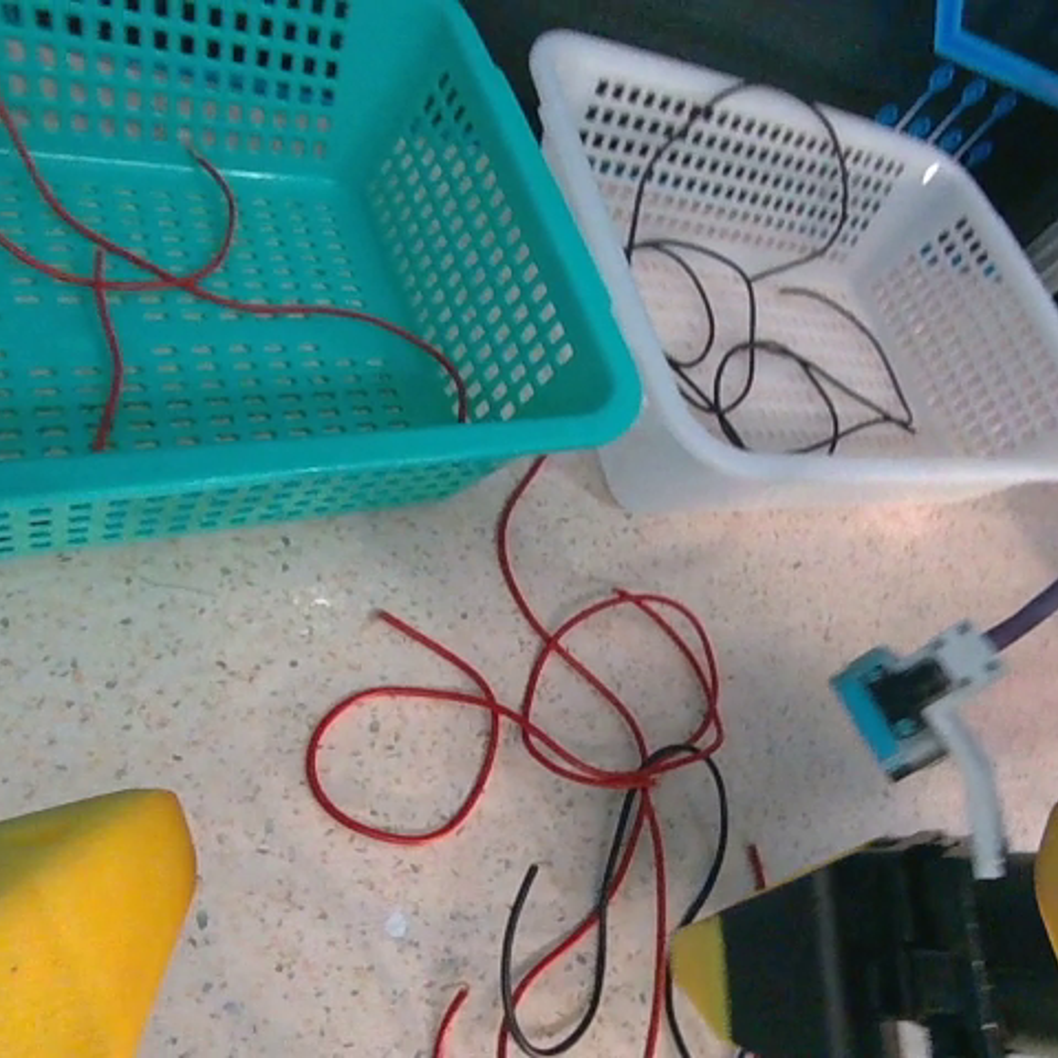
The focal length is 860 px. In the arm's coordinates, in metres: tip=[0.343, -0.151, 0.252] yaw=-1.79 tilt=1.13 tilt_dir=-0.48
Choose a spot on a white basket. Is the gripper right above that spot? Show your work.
White basket: at (776, 472)
Spot straight below the gripper: (248, 1003)
Offset right in the picture ≈ 0.144 m
Offset up in the picture ≈ 0.188 m
Picture right, in the arm's axes = (cos(yaw), sin(yaw)) = (cos(-1.79), sin(-1.79)) = (-0.217, -0.976)
Picture up, in the arm's axes = (-sin(yaw), cos(yaw)) = (0.976, -0.217)
Move = offset right · picture right + offset up · picture up = 0.144 · (-0.217, -0.976) + 0.188 · (0.976, -0.217) = (0.152, -0.181) m
New position = tip + move = (0.343, -0.151) + (0.152, -0.181) = (0.495, -0.332) m
Length of the move = √(0.152² + (-0.181)²) = 0.236 m
Lined up (within 0.02 m)? 0.236 ≥ 0.02, so no
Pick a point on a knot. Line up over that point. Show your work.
Knot: at (644, 772)
Spot straight below the gripper: (248, 1003)
Offset right in the picture ≈ 0.135 m
Offset up in the picture ≈ 0.090 m
Picture right, in the arm's axes = (cos(yaw), sin(yaw)) = (cos(-1.79), sin(-1.79)) = (-0.217, -0.976)
Picture up, in the arm's axes = (-sin(yaw), cos(yaw)) = (0.976, -0.217)
Move = offset right · picture right + offset up · picture up = 0.135 · (-0.217, -0.976) + 0.090 · (0.976, -0.217) = (0.059, -0.151) m
New position = tip + move = (0.343, -0.151) + (0.059, -0.151) = (0.402, -0.302) m
Length of the move = √(0.059² + (-0.151)²) = 0.162 m
Lined up before the move (within 0.02 m)? 0.162 ≥ 0.02, so no
